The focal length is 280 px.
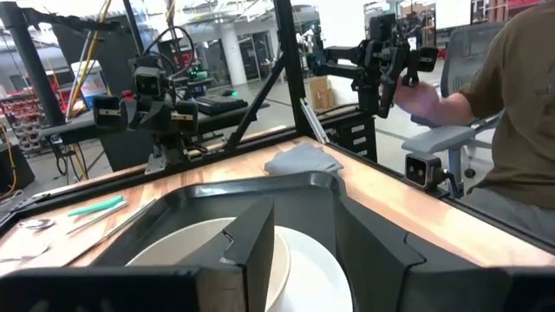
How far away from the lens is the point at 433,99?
757 mm

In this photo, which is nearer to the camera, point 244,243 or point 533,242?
point 244,243

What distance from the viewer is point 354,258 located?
0.283 feet

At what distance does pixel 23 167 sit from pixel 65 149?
319.0cm

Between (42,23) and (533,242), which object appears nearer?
(533,242)

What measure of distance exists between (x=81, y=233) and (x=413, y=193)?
22.35 inches

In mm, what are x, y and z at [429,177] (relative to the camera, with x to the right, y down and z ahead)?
(217, 27, 406)

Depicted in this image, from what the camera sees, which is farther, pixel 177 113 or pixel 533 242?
pixel 177 113

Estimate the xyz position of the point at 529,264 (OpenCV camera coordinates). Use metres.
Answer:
(0.231, 0.098, 0.258)

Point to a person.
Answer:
(512, 104)

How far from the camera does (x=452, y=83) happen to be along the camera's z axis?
6.791 feet

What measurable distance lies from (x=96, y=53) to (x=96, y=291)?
1340mm

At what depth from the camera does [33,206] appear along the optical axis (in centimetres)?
63.0

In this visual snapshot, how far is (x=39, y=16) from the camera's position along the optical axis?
2.948ft

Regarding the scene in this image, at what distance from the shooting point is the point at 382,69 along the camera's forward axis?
28.63 inches

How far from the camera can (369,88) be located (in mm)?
828

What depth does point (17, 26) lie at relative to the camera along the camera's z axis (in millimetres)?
853

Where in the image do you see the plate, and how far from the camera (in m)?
(321,269), 0.275 m

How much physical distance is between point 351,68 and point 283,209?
581 millimetres
